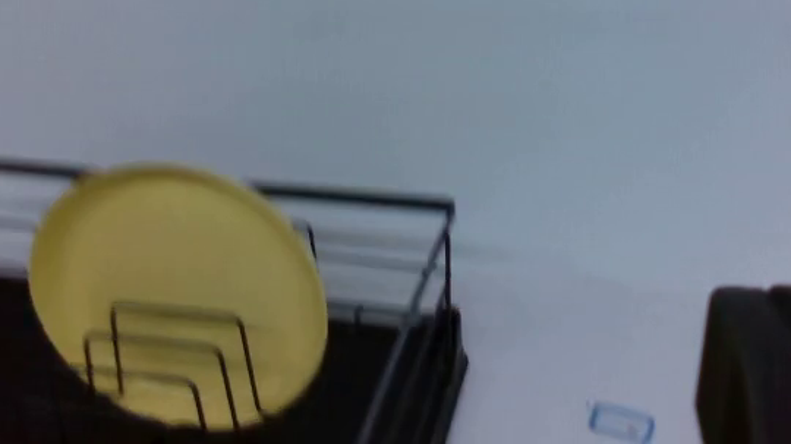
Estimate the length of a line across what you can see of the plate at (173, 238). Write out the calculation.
Real size ~ 18.3 cm
Opposite edges: (30, 262), (328, 328)
Apparent size = sqrt((328 - 30)**2 + (328 - 262)**2) = 305 px
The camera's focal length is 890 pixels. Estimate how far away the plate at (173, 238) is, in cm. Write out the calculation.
Distance from the camera = focal length * real size / apparent size = 890 * 18.3 / 305 = 53.4 cm
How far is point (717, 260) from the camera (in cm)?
64.4
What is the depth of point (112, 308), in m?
0.519
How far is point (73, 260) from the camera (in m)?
0.523
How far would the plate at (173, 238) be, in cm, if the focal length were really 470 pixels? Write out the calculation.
Distance from the camera = focal length * real size / apparent size = 470 * 18.3 / 305 = 28.2 cm
